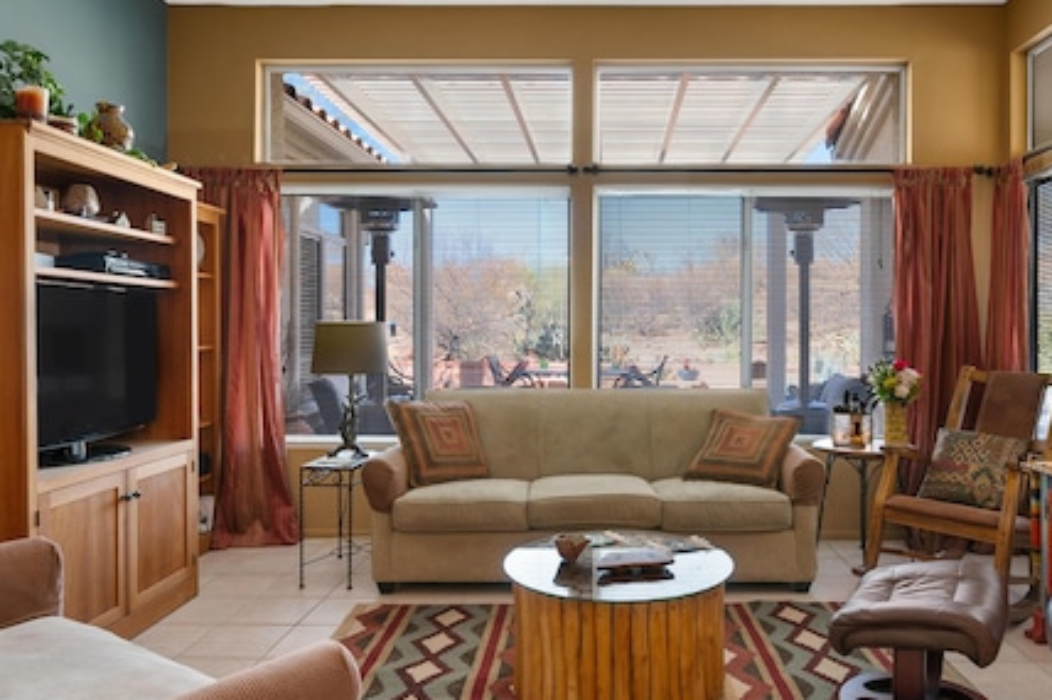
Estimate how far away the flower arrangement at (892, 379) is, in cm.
404.7
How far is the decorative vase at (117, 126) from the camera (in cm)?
328.5
